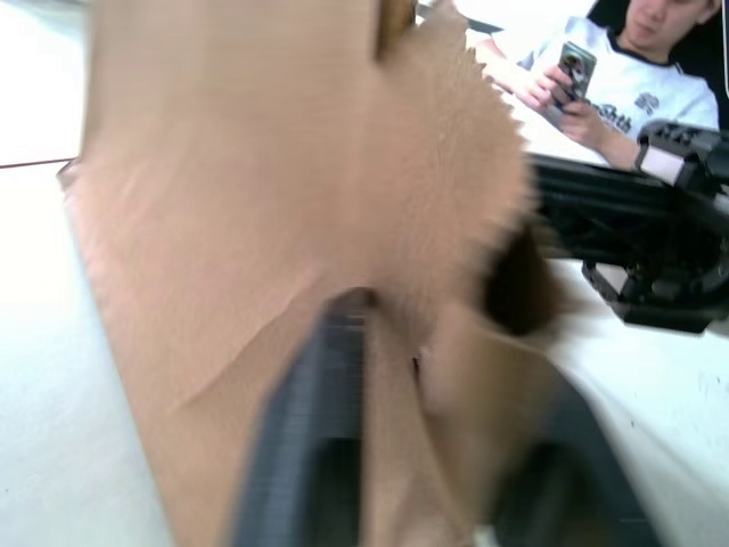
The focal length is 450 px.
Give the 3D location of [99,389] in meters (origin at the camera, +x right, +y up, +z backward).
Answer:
(-0.092, -0.040, -0.153)

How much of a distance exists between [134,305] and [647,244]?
0.17 m

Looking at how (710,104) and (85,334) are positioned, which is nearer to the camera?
(85,334)

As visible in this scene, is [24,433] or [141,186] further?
[141,186]

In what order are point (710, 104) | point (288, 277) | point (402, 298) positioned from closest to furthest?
point (402, 298), point (288, 277), point (710, 104)

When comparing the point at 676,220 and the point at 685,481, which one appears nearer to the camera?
the point at 676,220

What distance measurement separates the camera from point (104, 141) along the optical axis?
215 millimetres

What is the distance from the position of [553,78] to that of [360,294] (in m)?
0.92

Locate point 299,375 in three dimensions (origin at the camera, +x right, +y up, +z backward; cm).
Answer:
(-1.0, -1.5, -6.8)

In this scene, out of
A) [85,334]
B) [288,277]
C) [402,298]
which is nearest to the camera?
[402,298]

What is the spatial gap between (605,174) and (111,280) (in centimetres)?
17.7

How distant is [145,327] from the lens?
158 mm

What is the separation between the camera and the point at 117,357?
6.23 inches

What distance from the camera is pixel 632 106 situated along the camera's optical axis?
35.29 inches

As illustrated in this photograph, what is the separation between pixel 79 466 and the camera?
0.454 feet

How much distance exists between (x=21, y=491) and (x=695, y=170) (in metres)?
0.22

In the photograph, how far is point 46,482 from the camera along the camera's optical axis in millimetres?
133

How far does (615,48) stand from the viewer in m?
0.93

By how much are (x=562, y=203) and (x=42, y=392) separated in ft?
0.58

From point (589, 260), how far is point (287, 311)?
97mm

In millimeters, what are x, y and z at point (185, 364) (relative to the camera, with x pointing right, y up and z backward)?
(-60, -29, -147)

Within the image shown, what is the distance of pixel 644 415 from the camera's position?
0.27 m

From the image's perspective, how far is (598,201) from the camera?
0.13 m
